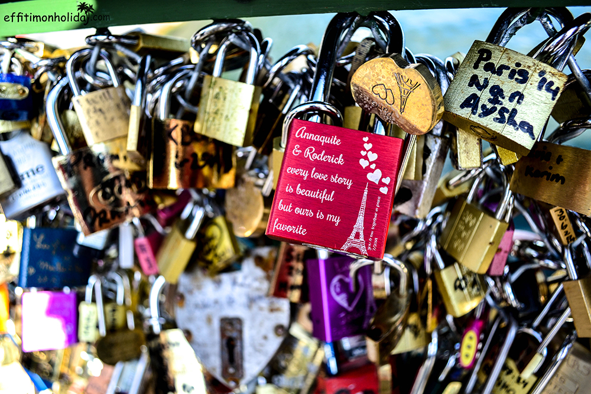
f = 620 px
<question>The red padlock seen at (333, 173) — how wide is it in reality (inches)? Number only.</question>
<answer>1.8</answer>
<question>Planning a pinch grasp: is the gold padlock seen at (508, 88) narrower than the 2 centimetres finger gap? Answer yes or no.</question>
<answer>no</answer>
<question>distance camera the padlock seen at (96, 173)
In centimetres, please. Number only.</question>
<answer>30.3</answer>
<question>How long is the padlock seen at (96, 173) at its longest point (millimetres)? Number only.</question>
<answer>73</answer>
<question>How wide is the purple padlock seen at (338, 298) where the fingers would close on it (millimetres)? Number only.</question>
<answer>42</answer>
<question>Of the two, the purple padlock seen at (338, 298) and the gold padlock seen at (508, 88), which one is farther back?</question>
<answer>purple padlock</answer>
